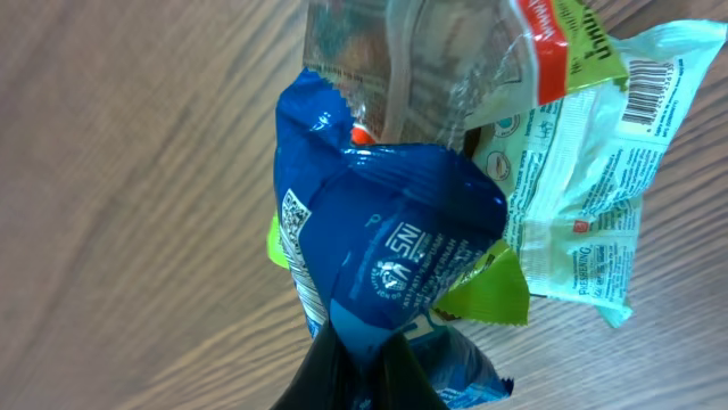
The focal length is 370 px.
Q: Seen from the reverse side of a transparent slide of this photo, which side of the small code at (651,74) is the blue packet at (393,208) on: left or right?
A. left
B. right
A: B.
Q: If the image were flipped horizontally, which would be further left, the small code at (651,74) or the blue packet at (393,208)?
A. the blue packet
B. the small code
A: B.
